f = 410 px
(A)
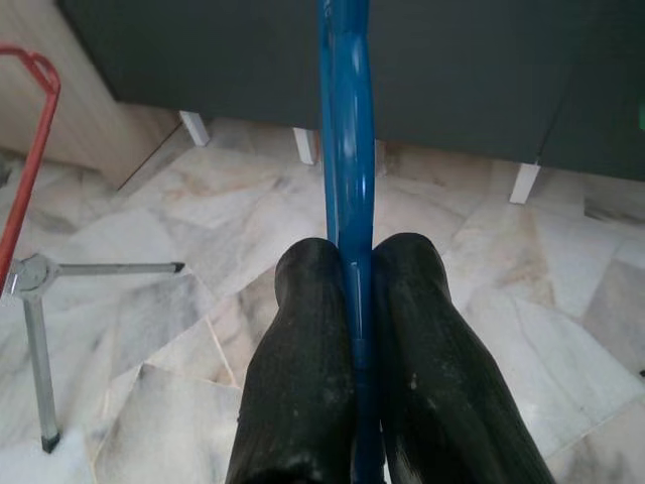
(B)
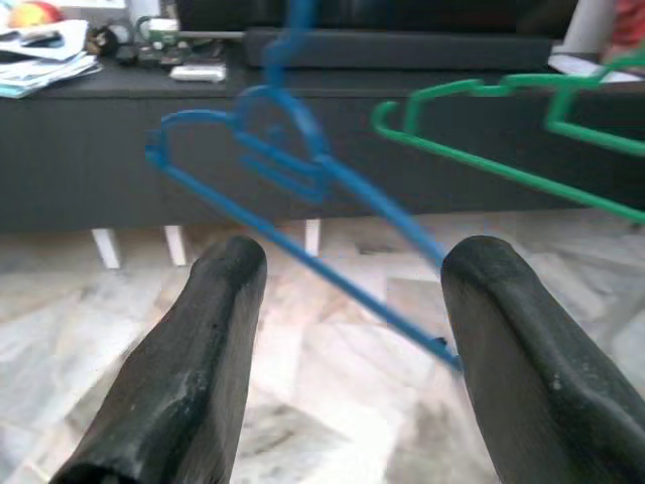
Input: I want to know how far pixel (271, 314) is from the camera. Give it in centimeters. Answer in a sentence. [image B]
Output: From where the picture was taken, pixel (271, 314) is about 101.0 centimeters away.
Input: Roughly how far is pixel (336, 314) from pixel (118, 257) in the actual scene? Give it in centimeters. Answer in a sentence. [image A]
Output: The Euclidean distance from pixel (336, 314) to pixel (118, 257) measures 111.0 centimeters.
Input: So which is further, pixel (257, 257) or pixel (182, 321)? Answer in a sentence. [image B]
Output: Depth comparison of pixel (257, 257) and pixel (182, 321): the farther is pixel (257, 257).
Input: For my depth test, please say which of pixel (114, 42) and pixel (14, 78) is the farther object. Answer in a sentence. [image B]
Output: Checking pixel (114, 42) against pixel (14, 78), the farther from the camera turns out to be pixel (114, 42).
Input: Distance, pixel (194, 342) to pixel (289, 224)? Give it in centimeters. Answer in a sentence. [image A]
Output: The 3D distance between pixel (194, 342) and pixel (289, 224) comes to 36.0 centimeters.
